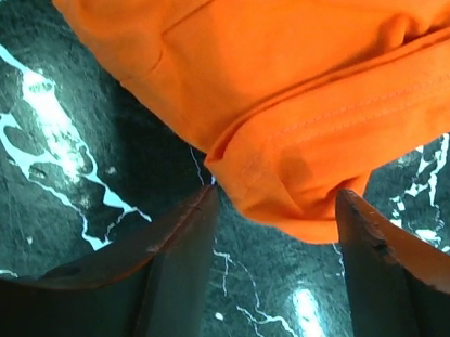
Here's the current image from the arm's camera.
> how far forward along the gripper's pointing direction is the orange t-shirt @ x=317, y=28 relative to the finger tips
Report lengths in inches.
~2.2 inches
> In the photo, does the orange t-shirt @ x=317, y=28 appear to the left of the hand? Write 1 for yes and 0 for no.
0
